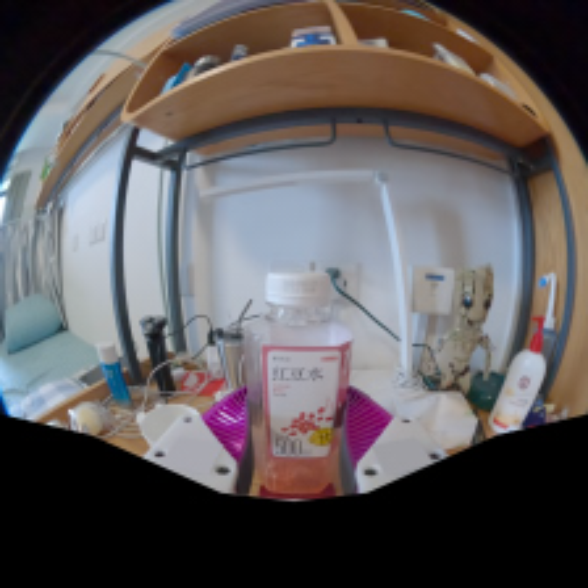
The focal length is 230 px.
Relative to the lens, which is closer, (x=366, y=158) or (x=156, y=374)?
(x=156, y=374)

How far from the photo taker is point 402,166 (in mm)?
371

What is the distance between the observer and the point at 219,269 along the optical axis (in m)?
0.491

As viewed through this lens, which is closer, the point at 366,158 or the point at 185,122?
the point at 185,122

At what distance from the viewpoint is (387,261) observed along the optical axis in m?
0.411

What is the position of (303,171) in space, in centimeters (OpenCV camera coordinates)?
(1.7, -24.5, 41.9)

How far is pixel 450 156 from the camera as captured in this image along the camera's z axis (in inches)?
9.97

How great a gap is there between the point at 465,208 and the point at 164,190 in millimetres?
709

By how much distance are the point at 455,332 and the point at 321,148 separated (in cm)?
42.2

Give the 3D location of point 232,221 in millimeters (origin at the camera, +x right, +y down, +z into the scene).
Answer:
(-135, -154, 468)

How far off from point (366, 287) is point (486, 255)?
292 mm

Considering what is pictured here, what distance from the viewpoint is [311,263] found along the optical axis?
1.453 feet

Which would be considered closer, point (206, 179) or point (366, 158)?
point (366, 158)

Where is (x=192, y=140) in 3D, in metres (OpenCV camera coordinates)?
(-0.195, -0.292, 0.333)

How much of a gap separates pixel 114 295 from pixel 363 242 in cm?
47.6

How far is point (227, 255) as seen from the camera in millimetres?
482

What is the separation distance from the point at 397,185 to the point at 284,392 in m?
0.433

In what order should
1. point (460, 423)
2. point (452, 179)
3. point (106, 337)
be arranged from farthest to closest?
1. point (106, 337)
2. point (452, 179)
3. point (460, 423)

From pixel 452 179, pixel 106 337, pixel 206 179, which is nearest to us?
pixel 452 179

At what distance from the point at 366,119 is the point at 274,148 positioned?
0.157m

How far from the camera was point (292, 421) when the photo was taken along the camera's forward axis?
0.105 meters

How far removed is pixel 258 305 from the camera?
480 millimetres

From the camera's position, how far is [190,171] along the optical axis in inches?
18.79
